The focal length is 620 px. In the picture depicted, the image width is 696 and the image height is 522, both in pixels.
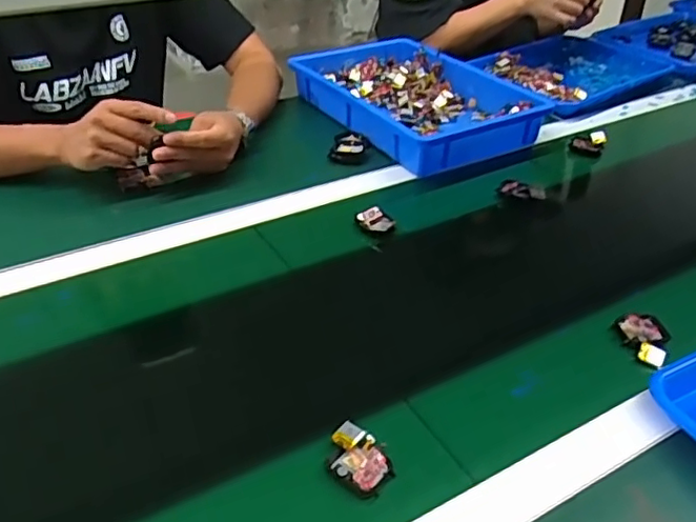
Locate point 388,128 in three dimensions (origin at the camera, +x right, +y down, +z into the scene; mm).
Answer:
(55, -180, 849)

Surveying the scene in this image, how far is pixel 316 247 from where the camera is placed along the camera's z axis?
0.715m

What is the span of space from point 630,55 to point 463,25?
341 mm

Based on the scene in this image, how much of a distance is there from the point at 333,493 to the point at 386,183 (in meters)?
0.463

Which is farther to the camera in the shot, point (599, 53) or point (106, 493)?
point (599, 53)

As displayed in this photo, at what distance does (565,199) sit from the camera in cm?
273.4

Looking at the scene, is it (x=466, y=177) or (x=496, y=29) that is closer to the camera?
(x=466, y=177)

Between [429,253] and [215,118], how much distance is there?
0.712 meters

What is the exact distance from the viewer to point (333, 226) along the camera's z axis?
73.5cm

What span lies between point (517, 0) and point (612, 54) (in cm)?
22.8

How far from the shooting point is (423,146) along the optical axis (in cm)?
79.8

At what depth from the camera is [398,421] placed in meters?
0.509

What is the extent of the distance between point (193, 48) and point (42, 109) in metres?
0.256

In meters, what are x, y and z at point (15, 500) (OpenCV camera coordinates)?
(-0.448, 0.322, 0.838)

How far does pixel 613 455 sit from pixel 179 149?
0.563 metres

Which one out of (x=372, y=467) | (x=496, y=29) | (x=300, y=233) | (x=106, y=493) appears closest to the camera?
(x=372, y=467)

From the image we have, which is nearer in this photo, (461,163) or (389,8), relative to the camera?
(461,163)

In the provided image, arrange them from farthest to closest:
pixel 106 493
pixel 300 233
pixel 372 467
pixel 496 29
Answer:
pixel 496 29
pixel 106 493
pixel 300 233
pixel 372 467

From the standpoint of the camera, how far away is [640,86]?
1109mm

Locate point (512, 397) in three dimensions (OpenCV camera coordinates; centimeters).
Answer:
(13.9, 11.5, 52.6)

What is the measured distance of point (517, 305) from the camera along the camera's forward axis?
1430mm

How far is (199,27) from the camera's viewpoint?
101.8 cm

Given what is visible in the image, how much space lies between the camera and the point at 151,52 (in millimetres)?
999
